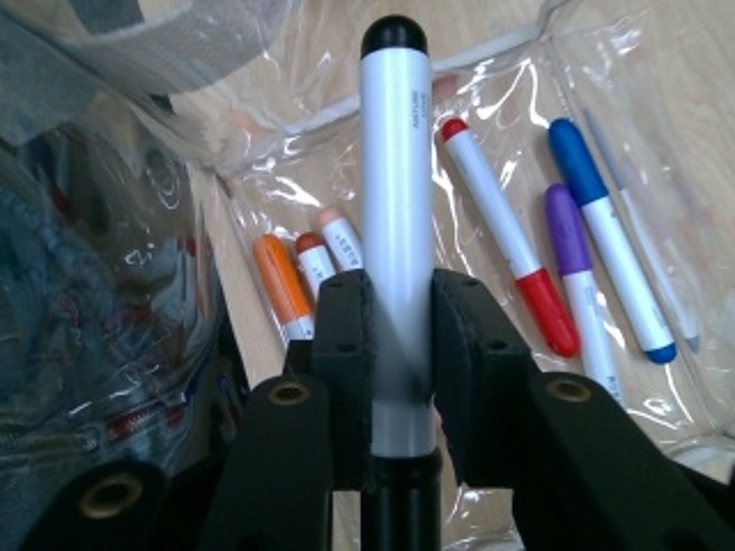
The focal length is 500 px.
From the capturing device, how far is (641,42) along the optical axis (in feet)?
0.905

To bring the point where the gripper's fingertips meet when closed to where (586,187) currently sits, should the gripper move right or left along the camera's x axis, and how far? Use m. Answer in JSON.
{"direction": "right", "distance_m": 0.105}

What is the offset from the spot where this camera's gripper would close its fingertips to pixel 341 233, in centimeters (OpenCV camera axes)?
(-2.0, -2.8, 14.4)

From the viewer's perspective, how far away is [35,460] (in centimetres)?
23.1

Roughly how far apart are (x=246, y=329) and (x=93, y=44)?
7.24 inches

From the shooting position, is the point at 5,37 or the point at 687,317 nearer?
the point at 5,37

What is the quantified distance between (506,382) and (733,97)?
0.289 m

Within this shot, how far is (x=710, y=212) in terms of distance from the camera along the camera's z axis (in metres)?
0.269

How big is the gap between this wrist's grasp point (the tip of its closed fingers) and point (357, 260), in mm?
143

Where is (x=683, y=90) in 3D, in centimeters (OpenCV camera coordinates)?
(17.1, -10.1, 27.4)

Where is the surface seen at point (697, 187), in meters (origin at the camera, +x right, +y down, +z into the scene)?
(0.176, -0.047, 0.270)

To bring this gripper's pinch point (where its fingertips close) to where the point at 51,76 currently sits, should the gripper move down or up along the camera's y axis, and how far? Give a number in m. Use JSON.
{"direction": "up", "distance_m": 0.047}

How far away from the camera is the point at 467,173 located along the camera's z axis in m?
0.261

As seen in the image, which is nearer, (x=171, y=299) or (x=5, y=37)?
(x=5, y=37)

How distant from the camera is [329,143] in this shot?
273 mm

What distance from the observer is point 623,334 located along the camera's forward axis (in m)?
0.263

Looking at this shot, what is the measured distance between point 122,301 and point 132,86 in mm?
200

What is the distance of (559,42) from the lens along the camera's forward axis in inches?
10.83

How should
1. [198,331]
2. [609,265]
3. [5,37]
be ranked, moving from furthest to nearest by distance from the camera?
[198,331]
[609,265]
[5,37]

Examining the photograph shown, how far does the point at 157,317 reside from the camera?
28.7 cm

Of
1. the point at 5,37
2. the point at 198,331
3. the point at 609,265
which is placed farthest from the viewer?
the point at 198,331

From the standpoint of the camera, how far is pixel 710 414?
0.859 feet

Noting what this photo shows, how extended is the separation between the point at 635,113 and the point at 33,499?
1.175ft

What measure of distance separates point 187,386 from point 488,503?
0.584ft

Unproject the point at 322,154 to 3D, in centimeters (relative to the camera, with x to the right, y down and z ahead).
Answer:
(-2.5, -6.6, 27.2)

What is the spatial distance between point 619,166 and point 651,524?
260 mm
